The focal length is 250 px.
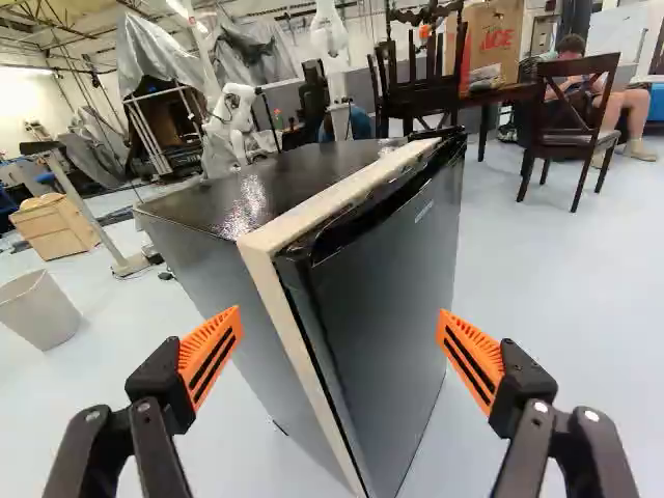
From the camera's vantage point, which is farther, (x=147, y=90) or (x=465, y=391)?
(x=147, y=90)

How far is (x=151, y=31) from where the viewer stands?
3.761 metres

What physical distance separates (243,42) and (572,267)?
13.814ft

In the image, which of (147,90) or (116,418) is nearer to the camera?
(116,418)

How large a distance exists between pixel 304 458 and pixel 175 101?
552.7 cm

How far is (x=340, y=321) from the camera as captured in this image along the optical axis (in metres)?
0.246

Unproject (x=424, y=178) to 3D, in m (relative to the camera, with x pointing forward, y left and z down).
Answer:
(0.341, -0.112, -0.110)

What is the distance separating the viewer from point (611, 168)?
2144mm

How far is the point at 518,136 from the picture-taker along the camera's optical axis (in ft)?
9.570

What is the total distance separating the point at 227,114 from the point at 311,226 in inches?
93.69

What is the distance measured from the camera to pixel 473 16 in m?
1.911

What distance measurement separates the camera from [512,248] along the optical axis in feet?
4.721

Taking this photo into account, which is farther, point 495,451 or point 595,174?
point 595,174

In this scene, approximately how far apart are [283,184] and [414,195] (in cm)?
19.0

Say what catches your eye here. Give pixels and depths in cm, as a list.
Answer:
- fridge door (389, 311): 33.7 cm

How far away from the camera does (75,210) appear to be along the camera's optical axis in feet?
8.110

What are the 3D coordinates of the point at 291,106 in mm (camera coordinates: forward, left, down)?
(3214, 679, -1990)

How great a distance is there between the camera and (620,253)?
4.111 ft
